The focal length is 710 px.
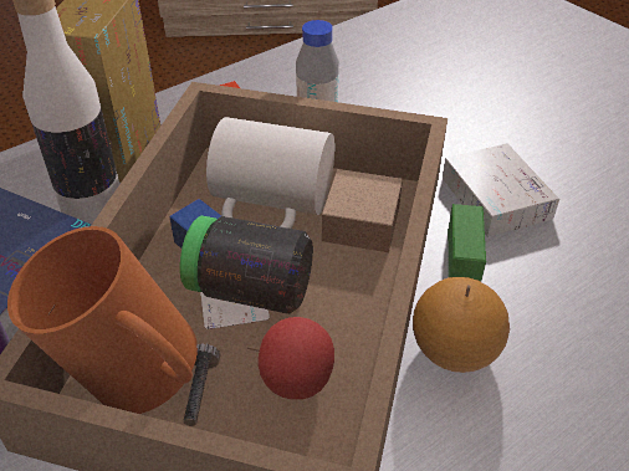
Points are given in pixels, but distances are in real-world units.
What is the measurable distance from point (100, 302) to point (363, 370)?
0.22m

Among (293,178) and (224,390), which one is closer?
(224,390)

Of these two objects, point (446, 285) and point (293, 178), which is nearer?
point (446, 285)

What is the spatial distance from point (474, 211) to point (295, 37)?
1986mm

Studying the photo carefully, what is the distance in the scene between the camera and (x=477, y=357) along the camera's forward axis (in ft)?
1.71

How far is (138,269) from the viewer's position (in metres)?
0.47

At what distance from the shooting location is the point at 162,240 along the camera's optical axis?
2.156ft

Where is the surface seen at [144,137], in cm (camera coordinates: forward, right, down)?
(73.7, -17.8, -10.3)

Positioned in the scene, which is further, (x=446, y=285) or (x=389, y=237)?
(x=389, y=237)

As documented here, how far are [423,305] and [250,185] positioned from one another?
0.19 metres

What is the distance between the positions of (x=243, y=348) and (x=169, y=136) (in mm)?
215

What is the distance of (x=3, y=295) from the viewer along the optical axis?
56.8cm

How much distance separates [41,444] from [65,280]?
0.372 ft

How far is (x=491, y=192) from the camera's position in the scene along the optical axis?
669mm

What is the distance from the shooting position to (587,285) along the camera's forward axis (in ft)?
2.05

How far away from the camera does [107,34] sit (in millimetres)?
619

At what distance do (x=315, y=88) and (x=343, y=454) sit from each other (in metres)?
0.37

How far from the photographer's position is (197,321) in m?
0.59

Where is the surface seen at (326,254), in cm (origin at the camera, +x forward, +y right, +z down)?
(64.5, 1.1, 1.7)

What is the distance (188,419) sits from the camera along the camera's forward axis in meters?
0.51

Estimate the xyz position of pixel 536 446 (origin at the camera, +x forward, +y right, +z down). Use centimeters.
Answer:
(51.5, 15.8, 15.0)
